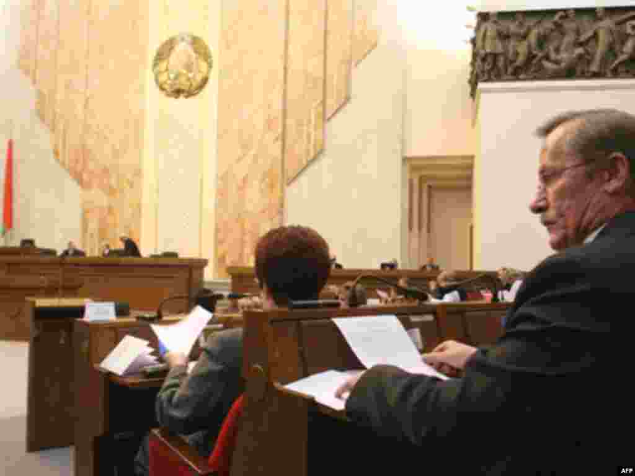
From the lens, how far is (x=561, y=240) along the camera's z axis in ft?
4.28

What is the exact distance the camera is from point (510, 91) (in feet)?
28.0

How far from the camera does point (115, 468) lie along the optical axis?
9.70 ft

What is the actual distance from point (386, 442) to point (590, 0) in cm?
816

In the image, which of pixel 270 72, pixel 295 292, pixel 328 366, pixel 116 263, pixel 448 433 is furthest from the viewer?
pixel 270 72

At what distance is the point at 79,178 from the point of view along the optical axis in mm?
12430

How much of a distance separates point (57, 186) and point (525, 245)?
9481mm

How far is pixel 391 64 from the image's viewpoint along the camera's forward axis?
10.7 metres

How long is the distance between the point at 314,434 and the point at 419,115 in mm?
9554

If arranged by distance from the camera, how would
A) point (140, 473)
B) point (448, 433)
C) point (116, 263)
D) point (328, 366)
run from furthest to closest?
1. point (116, 263)
2. point (140, 473)
3. point (328, 366)
4. point (448, 433)

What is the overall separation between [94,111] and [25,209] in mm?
2617

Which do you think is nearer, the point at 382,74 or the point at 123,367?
the point at 123,367

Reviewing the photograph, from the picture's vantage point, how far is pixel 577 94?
27.1ft

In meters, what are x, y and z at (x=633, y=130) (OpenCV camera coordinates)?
(0.64, -0.22, 1.20)

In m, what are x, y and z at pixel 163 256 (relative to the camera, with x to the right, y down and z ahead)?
(-2.56, 0.30, 9.89)

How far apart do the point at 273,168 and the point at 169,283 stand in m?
3.12

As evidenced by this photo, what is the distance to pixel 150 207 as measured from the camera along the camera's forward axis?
1203 cm

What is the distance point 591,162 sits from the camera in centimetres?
123

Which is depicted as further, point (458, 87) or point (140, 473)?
point (458, 87)

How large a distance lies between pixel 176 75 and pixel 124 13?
5.86 ft

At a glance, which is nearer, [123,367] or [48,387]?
[123,367]

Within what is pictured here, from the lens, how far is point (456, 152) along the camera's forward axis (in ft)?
34.0

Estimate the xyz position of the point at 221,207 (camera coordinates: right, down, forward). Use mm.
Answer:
(-1860, -580, 11484)
